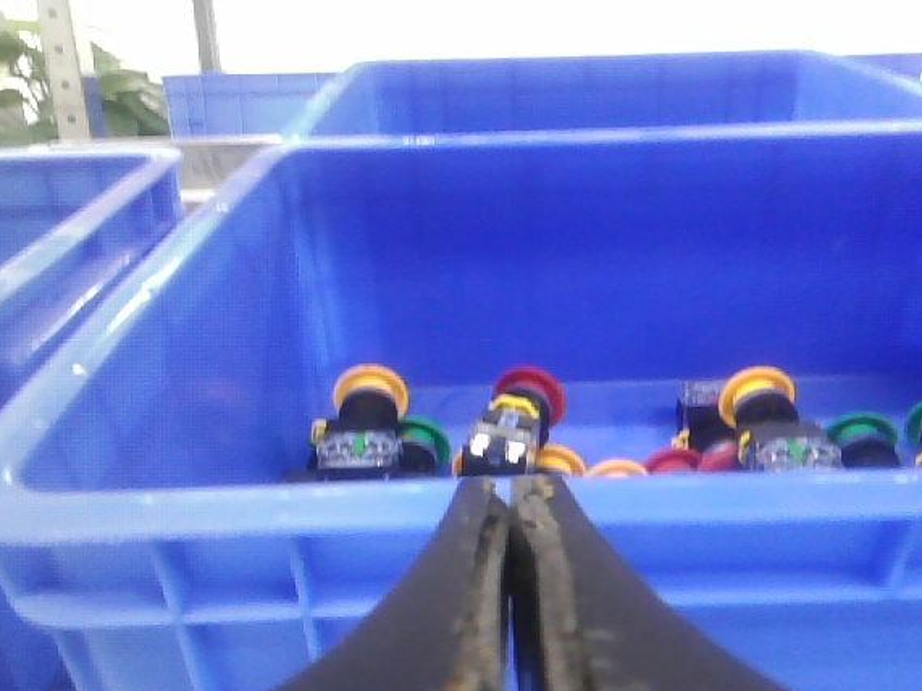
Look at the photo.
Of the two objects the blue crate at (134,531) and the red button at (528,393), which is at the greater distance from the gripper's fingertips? the red button
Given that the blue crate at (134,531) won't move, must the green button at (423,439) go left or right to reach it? left
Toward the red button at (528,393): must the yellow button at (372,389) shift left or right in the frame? right
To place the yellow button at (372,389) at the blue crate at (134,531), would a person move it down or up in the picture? down
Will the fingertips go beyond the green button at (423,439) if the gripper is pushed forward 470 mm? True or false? true
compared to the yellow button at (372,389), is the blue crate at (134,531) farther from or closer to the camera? closer
